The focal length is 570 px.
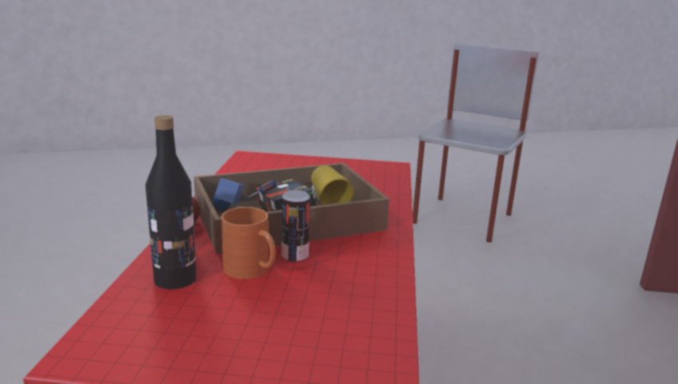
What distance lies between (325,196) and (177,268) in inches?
16.25

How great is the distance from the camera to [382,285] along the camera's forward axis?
1.054 metres

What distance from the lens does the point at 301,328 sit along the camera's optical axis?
0.917m

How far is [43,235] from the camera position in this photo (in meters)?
2.591

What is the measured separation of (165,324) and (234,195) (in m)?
0.409

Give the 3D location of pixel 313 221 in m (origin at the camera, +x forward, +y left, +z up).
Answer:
(1.199, 0.054, -0.061)

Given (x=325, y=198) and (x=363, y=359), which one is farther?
(x=325, y=198)

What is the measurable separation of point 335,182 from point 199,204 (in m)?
0.312

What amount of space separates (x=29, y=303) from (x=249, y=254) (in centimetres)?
144.4

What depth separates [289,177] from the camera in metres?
1.422

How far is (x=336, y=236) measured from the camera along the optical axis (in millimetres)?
1234

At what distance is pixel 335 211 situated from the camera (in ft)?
3.975

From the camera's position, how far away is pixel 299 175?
143.0 centimetres

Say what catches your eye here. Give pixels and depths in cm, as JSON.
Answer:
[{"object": "cup", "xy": [333, 190], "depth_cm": 132.0}, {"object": "can", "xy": [295, 226], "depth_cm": 109.1}, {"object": "block", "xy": [229, 191], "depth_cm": 126.7}, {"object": "bottle", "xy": [170, 213], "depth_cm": 96.0}]

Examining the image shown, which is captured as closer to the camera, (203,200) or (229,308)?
(229,308)

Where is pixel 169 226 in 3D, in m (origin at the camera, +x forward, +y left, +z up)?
(0.968, 0.286, -0.059)

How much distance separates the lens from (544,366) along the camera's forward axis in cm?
186.0

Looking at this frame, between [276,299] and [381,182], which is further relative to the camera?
[381,182]
